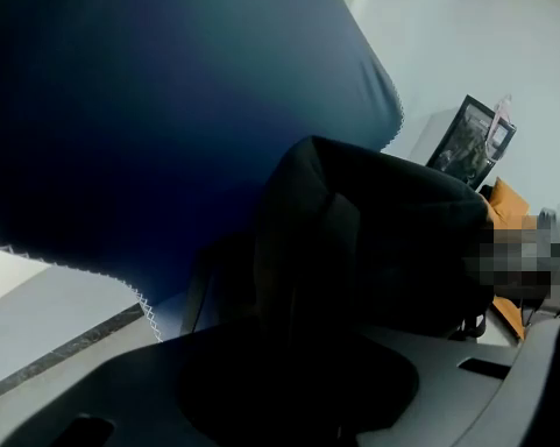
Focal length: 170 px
Question: Report the depth value at the surface at x=418, y=146. I need it in inches.
Answer: Estimated at 43.5 in.

Question: The surface at x=442, y=144 or the surface at x=141, y=320, farther from camera?
Answer: The surface at x=442, y=144, by depth.

Question: What's the z-distance of the surface at x=395, y=129 from the camera? I need it in inches.
Answer: The surface at x=395, y=129 sits about 10.2 in away.

